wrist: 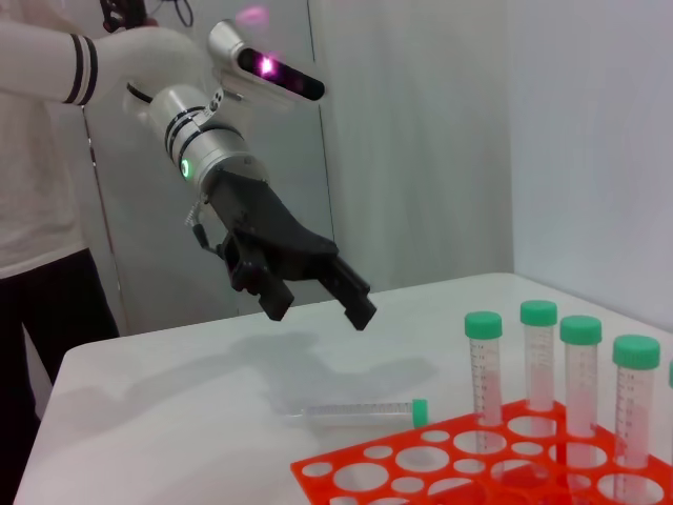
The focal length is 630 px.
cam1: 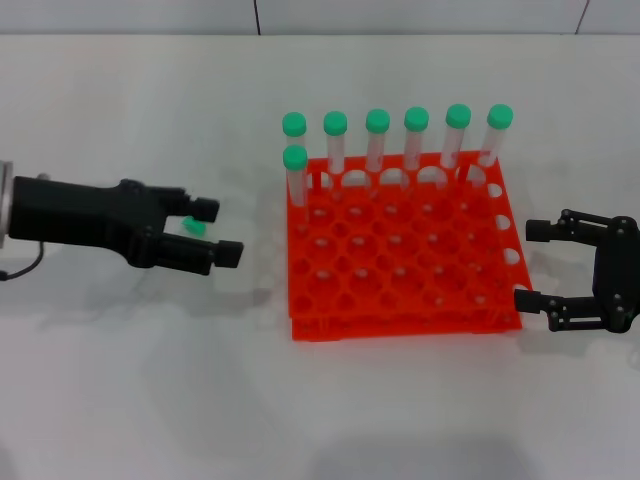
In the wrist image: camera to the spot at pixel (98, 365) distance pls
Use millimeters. 716mm
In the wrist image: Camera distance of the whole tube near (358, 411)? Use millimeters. 543mm
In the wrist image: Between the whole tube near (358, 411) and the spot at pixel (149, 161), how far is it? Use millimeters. 1780mm
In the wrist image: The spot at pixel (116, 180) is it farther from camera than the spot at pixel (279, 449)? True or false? True
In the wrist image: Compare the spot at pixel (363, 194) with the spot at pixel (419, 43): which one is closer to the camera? The spot at pixel (419, 43)
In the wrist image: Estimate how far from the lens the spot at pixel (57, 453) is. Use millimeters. 533mm
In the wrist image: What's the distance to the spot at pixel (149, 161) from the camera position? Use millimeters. 2136mm
